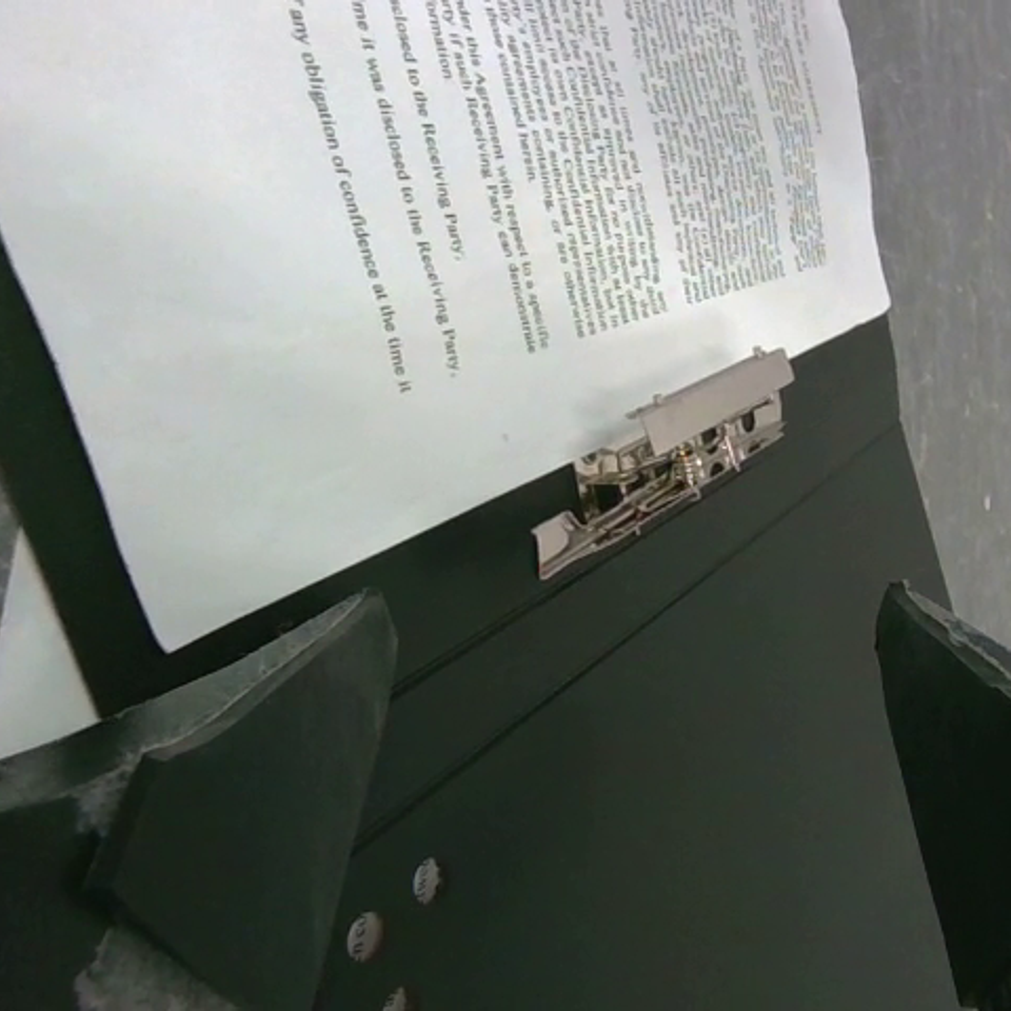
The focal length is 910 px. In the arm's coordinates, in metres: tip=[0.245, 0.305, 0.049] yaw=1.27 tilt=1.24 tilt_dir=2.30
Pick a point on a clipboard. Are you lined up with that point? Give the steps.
Clipboard: at (630, 843)
Spot straight below the gripper: (464, 604)
Gap right in the picture ~ 0.052 m
Gap up in the picture ~ -0.057 m
Picture right, in the arm's axes = (cos(yaw), sin(yaw)) = (cos(1.27), sin(1.27)) = (0.296, 0.955)
Picture up, in the arm's axes = (-sin(yaw), cos(yaw)) = (-0.955, 0.296)
Move = gap right * picture right + gap up * picture up = 0.052 * (0.296, 0.955) + (-0.057) * (-0.955, 0.296) = (0.070, 0.033) m
Goal = tip + move = (0.245, 0.305) + (0.070, 0.033) = (0.315, 0.338) m
Distance to move = sqrt(0.070**2 + 0.033**2) = 0.077 m
Lined up (within 0.02 m)? 0.077 >= 0.02, so no
